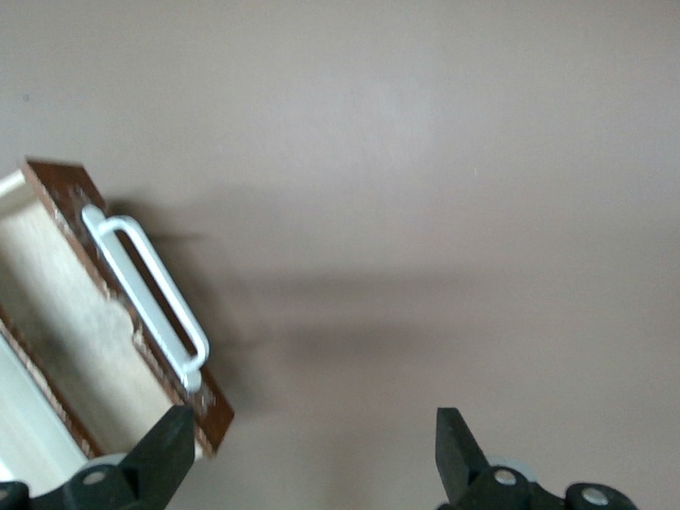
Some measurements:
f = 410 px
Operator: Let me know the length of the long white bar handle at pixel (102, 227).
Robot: 7.1 inches
